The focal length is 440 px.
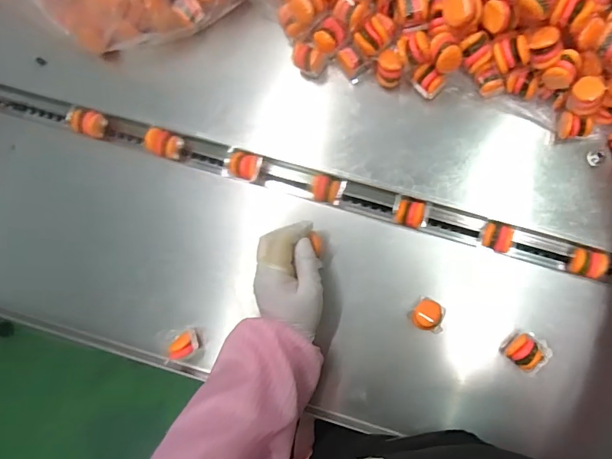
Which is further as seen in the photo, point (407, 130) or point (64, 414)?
point (64, 414)

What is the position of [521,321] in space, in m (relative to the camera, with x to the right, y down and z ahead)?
(0.242, 0.102, 0.451)

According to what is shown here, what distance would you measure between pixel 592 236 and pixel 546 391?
0.178 m

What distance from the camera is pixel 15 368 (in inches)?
66.24

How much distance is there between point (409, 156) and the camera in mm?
502

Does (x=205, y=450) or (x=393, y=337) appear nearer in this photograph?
(x=205, y=450)

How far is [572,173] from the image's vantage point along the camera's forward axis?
1.519 feet

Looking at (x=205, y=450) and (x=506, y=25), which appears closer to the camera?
(x=205, y=450)

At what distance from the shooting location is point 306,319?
1.470ft

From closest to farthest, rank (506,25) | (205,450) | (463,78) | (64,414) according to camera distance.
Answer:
1. (205,450)
2. (506,25)
3. (463,78)
4. (64,414)

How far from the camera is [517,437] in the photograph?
42.2cm

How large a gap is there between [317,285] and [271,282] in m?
0.046

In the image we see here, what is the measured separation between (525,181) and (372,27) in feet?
0.773

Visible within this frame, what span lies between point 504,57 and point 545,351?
0.308m

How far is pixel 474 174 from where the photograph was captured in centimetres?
49.2

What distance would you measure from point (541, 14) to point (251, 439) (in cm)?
47.2

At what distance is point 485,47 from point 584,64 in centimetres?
10.2

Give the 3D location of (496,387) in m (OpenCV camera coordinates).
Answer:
(0.213, 0.176, 0.446)

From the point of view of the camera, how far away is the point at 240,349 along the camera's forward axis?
437mm

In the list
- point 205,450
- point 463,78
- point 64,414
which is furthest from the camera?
point 64,414

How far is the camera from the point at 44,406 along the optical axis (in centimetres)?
181.0

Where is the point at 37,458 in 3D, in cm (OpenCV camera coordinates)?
(-106.6, 93.1, 183.0)

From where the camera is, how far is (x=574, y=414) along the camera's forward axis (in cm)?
41.5
